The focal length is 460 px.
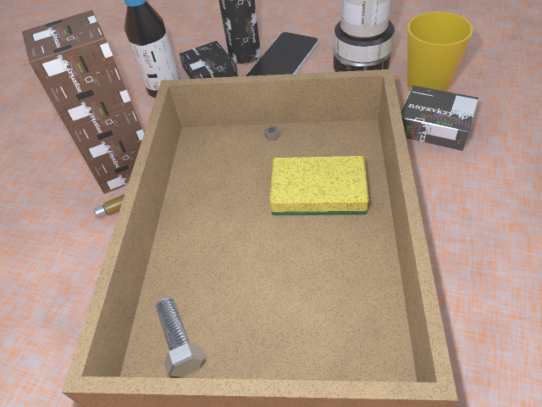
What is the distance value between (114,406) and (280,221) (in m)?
0.255

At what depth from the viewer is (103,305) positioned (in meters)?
0.409

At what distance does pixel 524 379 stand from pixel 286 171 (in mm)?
316

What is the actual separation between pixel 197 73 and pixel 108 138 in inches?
8.41

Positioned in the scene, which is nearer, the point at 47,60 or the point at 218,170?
the point at 47,60

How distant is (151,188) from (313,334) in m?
0.245

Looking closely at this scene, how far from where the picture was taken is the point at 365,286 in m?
0.476

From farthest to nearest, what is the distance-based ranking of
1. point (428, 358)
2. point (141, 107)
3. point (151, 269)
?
1. point (141, 107)
2. point (151, 269)
3. point (428, 358)

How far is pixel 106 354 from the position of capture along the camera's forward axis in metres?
0.412

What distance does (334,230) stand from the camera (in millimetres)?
524

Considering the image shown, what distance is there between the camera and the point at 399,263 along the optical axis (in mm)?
490

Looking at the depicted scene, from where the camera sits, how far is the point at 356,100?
60.9cm

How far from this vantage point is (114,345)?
0.430 metres

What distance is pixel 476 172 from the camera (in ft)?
1.846

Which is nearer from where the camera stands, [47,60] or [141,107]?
[47,60]

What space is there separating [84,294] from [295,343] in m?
0.237

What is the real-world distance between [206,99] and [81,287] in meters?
0.283

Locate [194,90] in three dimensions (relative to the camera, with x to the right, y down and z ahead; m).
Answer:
(-0.101, -0.149, 0.608)

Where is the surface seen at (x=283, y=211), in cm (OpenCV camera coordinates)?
(1.4, 0.9, 53.7)

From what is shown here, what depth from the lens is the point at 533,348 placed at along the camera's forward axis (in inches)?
16.71

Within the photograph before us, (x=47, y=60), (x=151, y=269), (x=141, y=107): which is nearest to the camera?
(x=47, y=60)

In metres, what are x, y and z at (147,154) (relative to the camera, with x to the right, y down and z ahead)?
(-0.140, -0.055, 0.525)

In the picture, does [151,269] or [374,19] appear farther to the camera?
[374,19]
